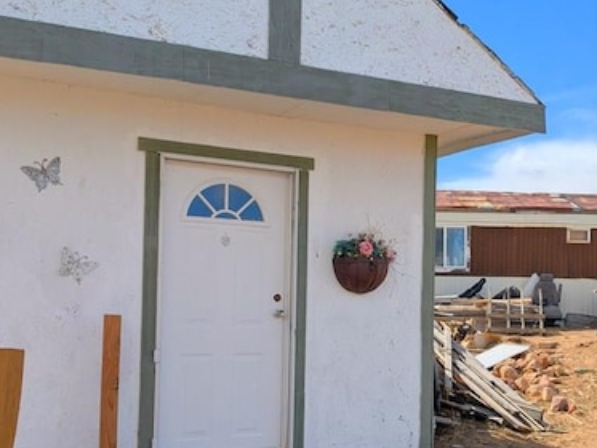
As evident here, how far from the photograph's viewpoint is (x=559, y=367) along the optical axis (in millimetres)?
10619

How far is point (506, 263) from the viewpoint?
18174mm

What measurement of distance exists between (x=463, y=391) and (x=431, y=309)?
2787 millimetres

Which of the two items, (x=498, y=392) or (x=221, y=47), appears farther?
(x=498, y=392)

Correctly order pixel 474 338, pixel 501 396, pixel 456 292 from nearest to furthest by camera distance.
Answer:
pixel 501 396 → pixel 474 338 → pixel 456 292

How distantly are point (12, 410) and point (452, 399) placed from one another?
20.6 feet

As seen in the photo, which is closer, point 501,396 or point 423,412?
point 423,412

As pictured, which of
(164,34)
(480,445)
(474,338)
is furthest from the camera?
(474,338)

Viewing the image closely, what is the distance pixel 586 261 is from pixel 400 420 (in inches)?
554

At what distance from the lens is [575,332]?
1486cm

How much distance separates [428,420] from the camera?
5771 millimetres

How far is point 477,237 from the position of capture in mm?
18304

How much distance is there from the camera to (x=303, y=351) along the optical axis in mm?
5349

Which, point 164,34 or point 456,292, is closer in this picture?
point 164,34

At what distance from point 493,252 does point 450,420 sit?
36.6 feet

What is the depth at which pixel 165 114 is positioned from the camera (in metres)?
5.11

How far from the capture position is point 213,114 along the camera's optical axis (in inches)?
206

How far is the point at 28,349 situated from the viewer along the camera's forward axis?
4657 millimetres

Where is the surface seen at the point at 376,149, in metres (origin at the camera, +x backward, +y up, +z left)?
(-5.72, 0.57, -0.61)

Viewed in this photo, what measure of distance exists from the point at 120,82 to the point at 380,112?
5.72ft

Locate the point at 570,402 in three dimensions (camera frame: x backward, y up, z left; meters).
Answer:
(-8.77, -2.20, -3.36)

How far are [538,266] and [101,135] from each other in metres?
15.1

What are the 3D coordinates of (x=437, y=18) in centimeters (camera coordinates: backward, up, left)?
(-557, 153, -105)
